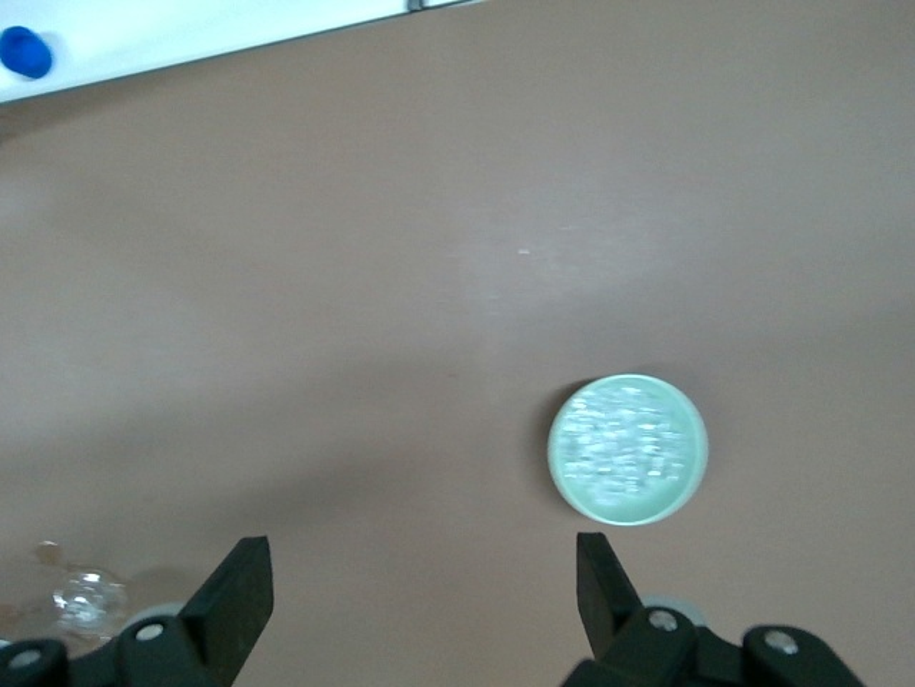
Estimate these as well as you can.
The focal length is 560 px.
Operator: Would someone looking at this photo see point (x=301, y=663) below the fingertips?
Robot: Yes.
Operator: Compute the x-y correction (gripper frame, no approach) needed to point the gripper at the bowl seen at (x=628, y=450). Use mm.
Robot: Shift 169 mm to the right and 77 mm down.
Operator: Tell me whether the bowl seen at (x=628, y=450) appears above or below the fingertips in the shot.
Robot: In the shot, the bowl seen at (x=628, y=450) is above the fingertips.
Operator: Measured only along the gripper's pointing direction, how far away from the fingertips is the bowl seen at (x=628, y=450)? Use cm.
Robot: Looks like 34.0 cm.
